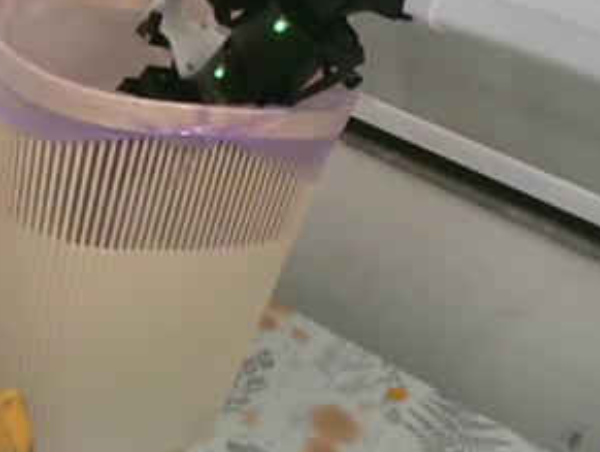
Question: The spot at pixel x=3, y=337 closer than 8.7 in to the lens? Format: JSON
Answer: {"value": false}

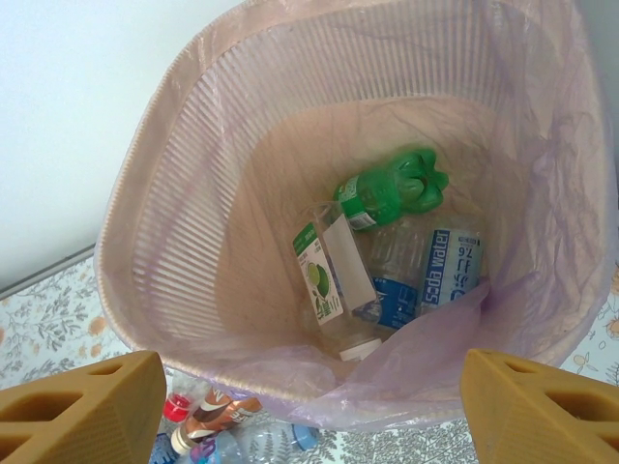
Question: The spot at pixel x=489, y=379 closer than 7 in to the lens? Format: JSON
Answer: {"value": true}

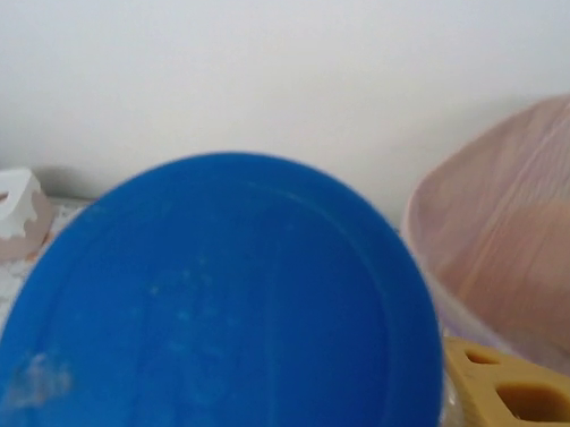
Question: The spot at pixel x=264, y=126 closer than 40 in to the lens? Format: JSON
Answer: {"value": true}

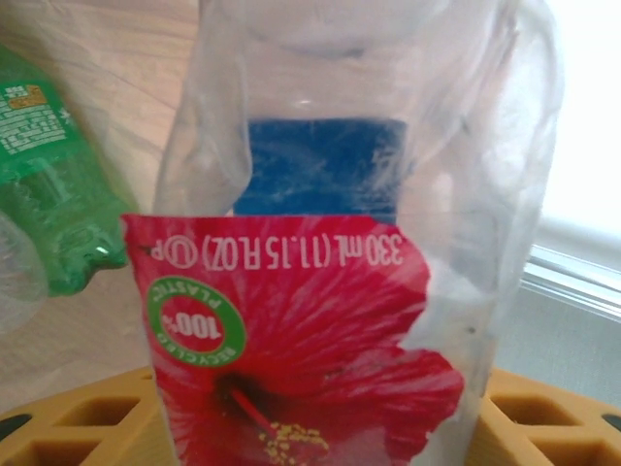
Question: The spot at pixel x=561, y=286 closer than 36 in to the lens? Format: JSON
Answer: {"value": true}

